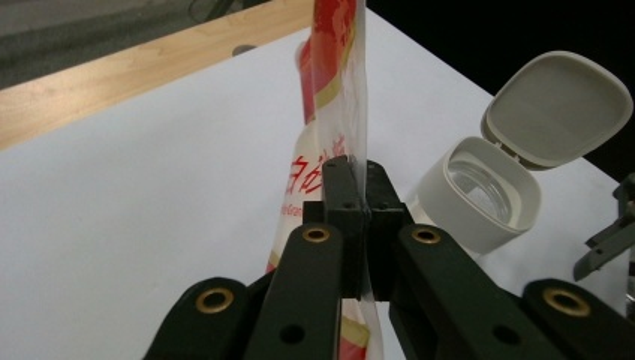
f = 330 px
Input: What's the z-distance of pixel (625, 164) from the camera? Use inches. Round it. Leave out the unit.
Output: 39
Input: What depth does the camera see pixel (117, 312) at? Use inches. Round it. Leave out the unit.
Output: 8
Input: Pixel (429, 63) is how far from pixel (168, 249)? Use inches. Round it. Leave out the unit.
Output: 18
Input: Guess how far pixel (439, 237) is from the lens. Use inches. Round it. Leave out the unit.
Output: 3
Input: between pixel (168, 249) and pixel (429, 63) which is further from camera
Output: pixel (429, 63)
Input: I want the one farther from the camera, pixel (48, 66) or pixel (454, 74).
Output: pixel (48, 66)
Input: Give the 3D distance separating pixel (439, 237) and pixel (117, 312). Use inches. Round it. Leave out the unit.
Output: 9
